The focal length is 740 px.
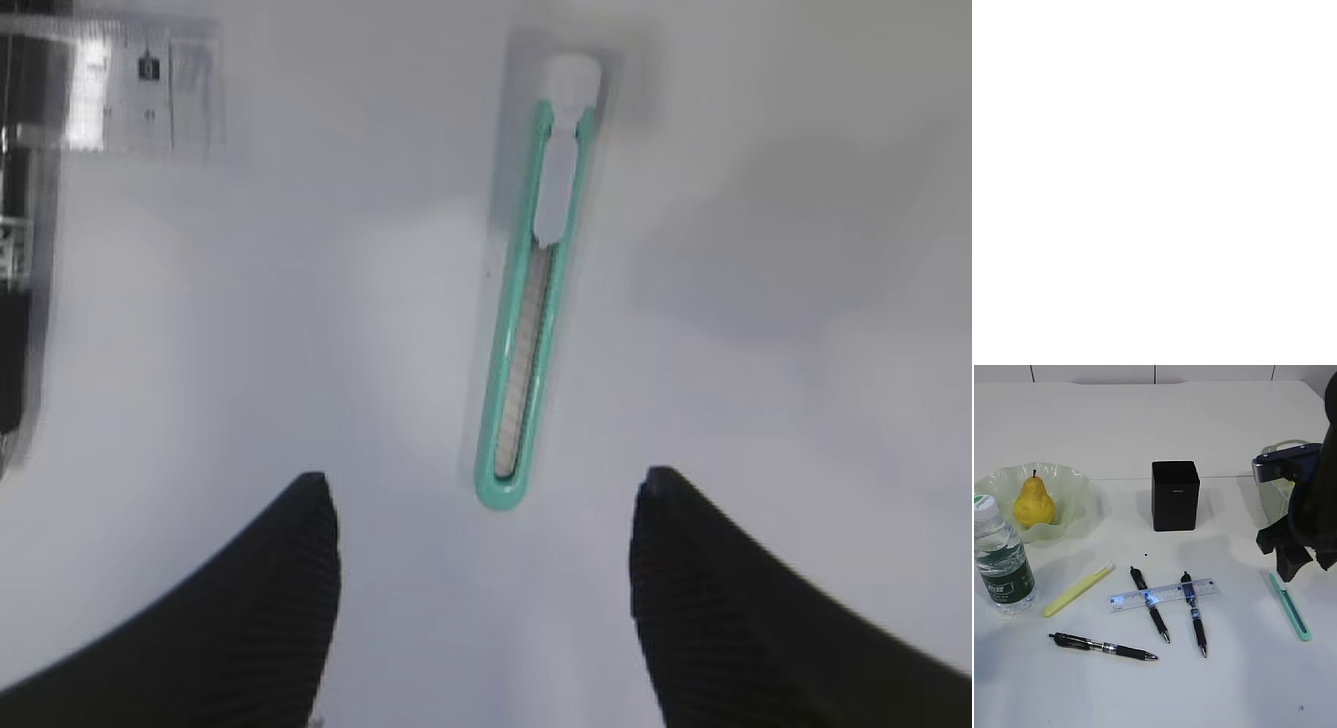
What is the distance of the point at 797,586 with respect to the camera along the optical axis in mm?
84

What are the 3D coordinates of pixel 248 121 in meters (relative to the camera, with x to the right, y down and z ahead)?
(-0.064, -0.057, 0.199)

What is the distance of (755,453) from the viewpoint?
0.233 m

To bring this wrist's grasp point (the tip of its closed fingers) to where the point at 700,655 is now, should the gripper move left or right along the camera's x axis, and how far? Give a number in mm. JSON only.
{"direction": "right", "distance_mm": 26}

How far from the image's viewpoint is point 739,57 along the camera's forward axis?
8.13 inches

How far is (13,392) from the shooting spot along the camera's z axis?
0.202m

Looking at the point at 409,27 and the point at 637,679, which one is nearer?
the point at 409,27

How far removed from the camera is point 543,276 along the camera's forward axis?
0.211 m

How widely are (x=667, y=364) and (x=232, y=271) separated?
129 millimetres

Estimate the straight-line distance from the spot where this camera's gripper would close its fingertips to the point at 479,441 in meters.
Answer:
0.103

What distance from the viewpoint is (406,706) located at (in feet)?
0.795

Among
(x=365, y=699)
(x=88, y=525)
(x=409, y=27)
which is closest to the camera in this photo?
(x=409, y=27)

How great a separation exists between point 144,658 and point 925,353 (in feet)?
0.763

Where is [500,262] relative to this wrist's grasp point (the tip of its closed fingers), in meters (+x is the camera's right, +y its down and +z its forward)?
(0.004, -0.047, 0.092)

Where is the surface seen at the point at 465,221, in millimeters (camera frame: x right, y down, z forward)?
(-7, -32, 210)

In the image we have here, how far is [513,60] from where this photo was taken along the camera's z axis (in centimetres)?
20.1

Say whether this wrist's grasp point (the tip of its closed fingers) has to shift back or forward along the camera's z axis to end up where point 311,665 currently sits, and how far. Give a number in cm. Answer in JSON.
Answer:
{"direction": "back", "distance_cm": 1.9}

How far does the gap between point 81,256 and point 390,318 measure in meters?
0.084

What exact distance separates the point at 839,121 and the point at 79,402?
229mm

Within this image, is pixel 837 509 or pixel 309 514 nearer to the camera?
pixel 309 514

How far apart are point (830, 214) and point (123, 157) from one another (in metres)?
0.197

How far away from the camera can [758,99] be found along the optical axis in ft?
0.687

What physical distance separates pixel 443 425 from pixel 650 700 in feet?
0.391

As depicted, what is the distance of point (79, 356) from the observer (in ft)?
0.686

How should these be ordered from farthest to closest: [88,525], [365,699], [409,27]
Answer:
[365,699], [88,525], [409,27]

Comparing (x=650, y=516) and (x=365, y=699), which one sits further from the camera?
(x=365, y=699)

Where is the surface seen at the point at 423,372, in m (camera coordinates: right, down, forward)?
(-0.019, 0.011, 0.219)
